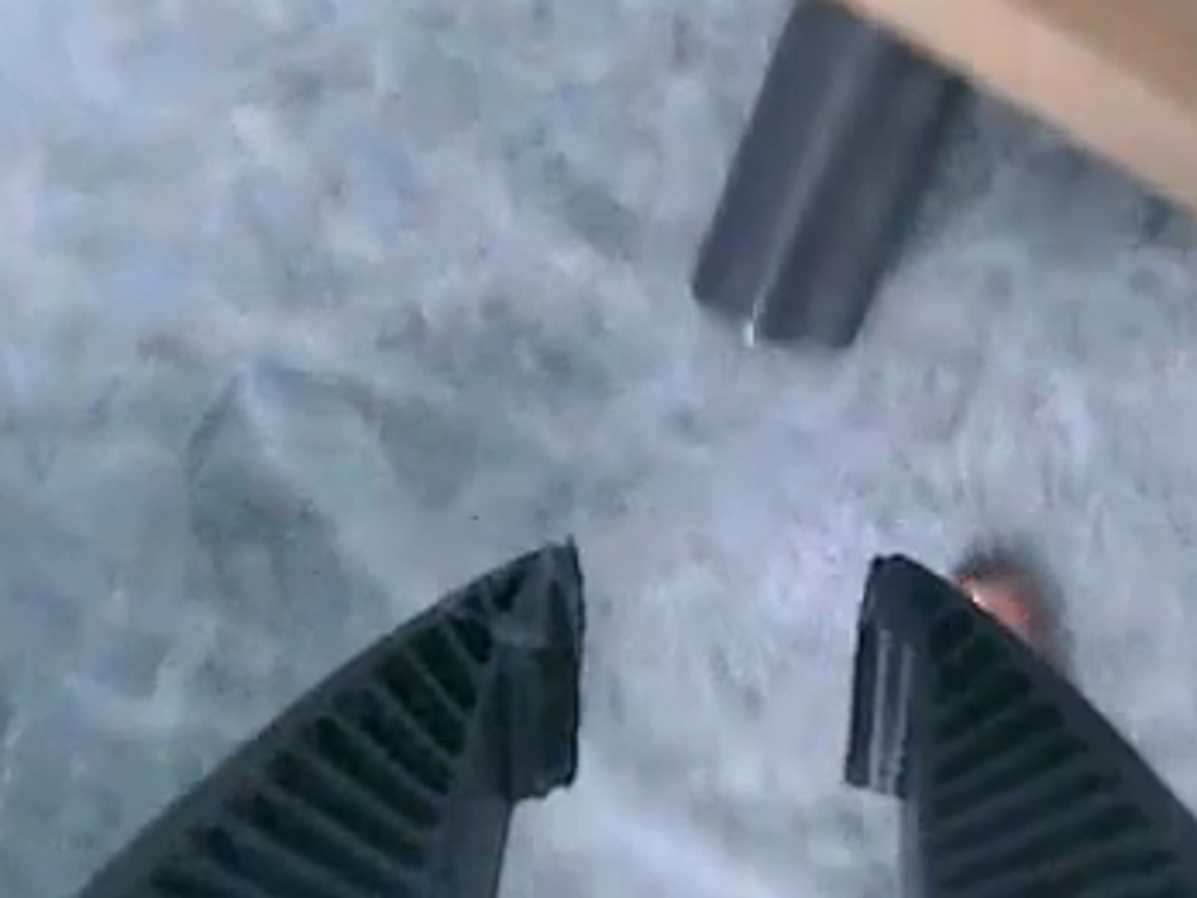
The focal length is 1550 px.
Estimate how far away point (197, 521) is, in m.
0.175
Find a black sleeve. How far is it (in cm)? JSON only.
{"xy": [820, 163], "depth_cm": 14.6}
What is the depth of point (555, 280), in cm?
16.5
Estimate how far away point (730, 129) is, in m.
0.158
